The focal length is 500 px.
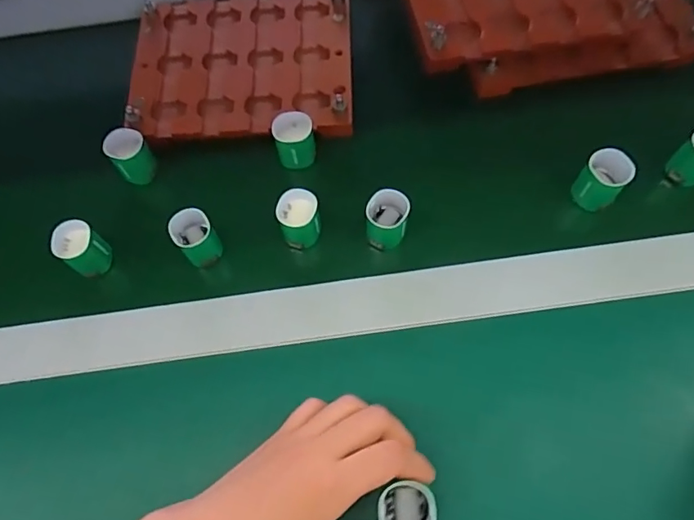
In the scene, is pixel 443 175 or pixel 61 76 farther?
pixel 61 76

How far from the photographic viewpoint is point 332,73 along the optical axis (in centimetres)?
43.4

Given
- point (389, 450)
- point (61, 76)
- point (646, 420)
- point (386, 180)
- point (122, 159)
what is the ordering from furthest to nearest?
point (61, 76)
point (386, 180)
point (122, 159)
point (646, 420)
point (389, 450)

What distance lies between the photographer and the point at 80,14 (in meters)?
0.531

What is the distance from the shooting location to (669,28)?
43.3cm

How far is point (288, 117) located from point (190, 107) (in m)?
0.094

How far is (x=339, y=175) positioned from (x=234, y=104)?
106mm

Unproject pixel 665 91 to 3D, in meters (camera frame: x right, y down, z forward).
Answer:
(0.261, -0.137, 0.432)

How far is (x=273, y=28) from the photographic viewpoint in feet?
1.500

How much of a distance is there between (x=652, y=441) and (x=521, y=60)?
0.301 m

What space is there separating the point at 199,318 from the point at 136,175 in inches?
5.27

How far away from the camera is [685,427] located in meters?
0.330

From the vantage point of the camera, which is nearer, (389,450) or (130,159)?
(389,450)

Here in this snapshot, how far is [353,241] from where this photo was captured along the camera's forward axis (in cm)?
41.8

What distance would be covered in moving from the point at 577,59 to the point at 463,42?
0.094 meters

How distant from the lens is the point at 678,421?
1.094 feet

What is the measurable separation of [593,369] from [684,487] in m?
0.094

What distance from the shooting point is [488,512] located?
0.381 metres

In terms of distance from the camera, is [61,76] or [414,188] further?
[61,76]

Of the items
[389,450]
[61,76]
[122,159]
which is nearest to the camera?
[389,450]

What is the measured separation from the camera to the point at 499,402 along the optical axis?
1.337 ft

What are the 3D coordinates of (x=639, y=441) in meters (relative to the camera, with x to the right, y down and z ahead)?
(0.203, 0.127, 0.347)

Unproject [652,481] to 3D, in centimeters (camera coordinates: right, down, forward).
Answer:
(20.6, 15.0, 33.4)
